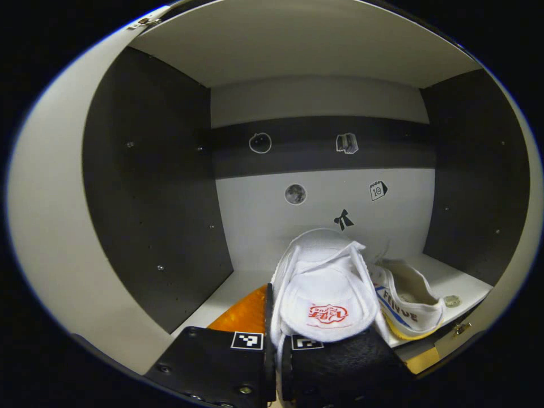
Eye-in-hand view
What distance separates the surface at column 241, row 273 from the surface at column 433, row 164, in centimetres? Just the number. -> 51.2
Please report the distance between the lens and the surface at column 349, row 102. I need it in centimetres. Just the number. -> 27.1
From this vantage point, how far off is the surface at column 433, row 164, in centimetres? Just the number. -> 27.1
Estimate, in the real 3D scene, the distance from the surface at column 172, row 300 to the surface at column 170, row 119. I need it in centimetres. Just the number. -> 27.8
